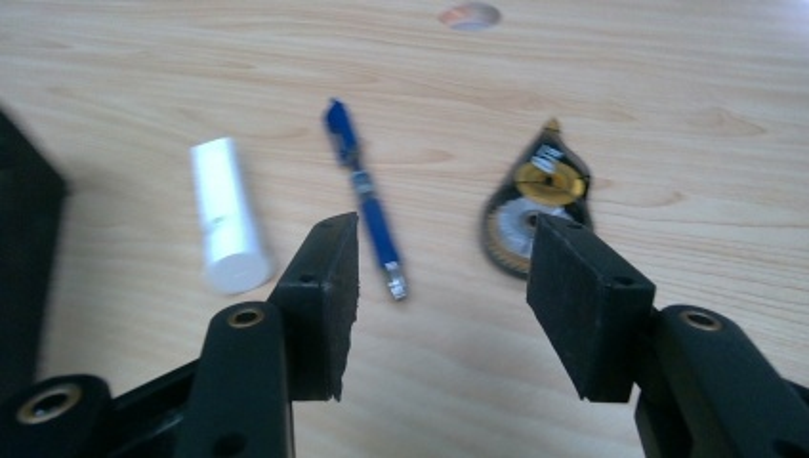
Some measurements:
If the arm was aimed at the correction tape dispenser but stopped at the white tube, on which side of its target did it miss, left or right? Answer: left
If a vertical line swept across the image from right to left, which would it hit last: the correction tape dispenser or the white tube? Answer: the white tube
